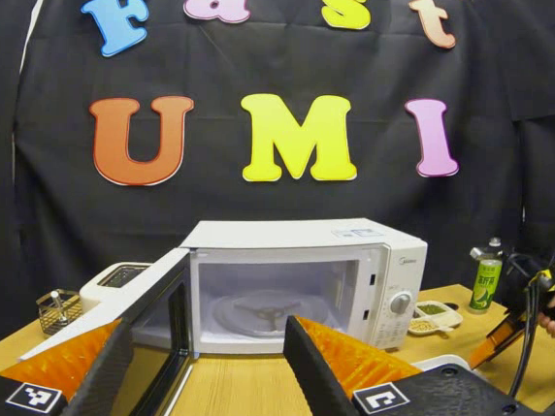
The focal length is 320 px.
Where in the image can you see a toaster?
(115, 280)

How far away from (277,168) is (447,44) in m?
0.87

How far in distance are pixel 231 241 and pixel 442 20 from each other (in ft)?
4.03

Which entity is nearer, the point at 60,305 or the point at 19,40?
the point at 60,305

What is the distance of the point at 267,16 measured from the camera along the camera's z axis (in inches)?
32.89

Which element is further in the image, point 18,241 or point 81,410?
point 18,241

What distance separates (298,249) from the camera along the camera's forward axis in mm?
448

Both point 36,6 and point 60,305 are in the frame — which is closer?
point 60,305

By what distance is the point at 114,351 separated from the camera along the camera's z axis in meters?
0.10

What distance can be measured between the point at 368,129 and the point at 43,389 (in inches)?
37.93

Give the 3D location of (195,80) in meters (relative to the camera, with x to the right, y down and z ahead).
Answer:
(-0.229, -0.429, 0.818)

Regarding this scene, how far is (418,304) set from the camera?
695 mm

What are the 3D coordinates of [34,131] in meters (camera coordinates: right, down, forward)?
(-0.724, -0.260, 0.698)

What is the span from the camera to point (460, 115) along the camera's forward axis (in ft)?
2.96

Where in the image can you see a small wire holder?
[57, 309]

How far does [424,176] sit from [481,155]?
287 mm

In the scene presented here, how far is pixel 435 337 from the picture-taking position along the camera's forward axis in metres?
0.54

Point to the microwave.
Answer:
(314, 277)

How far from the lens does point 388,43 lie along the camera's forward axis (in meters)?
0.87

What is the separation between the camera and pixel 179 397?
1.218 feet
